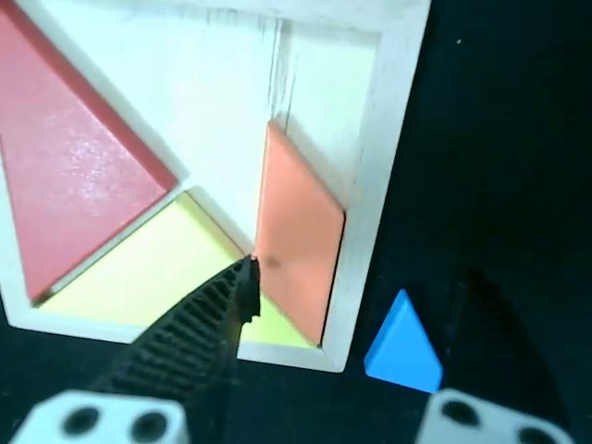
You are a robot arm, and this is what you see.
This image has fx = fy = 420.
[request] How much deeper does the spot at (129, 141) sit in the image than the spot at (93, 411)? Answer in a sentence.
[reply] The spot at (129, 141) is farther from the camera than the spot at (93, 411) by 48 mm.
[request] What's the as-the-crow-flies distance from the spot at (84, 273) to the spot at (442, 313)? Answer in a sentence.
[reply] From the spot at (84, 273) to the spot at (442, 313) it is 123 mm.
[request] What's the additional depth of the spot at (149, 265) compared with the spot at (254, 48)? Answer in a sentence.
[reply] The extra depth of the spot at (149, 265) over the spot at (254, 48) is 30 mm.
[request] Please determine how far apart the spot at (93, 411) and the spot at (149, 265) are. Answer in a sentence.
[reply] Taking depth into account, the spot at (93, 411) and the spot at (149, 265) are 70 mm apart.
